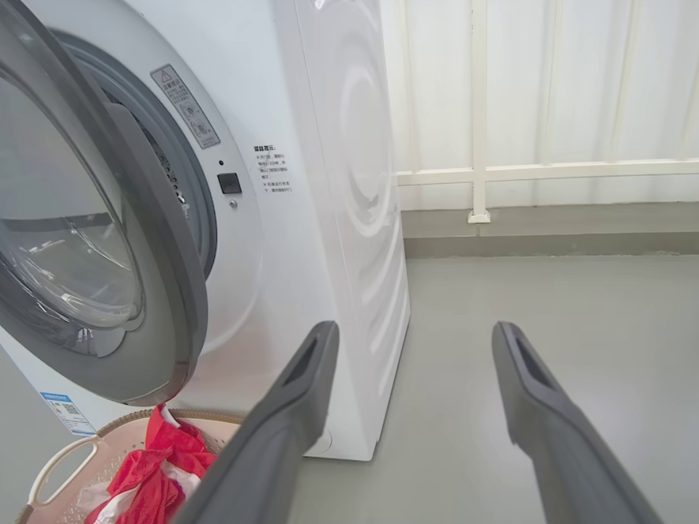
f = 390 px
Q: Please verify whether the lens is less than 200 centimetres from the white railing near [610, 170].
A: Yes.
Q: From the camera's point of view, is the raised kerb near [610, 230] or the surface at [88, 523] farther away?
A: raised kerb near [610, 230]
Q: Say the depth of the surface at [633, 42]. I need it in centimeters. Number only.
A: 109.8
